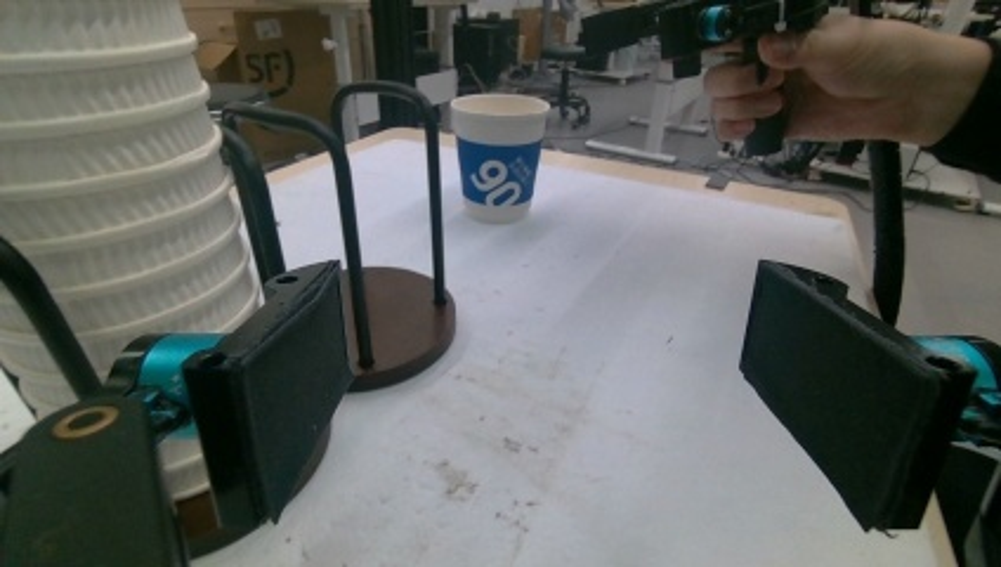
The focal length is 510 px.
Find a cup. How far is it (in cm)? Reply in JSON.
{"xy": [499, 154], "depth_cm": 39.5}
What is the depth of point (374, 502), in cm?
20.2
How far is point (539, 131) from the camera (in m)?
0.400
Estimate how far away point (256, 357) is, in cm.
6.7
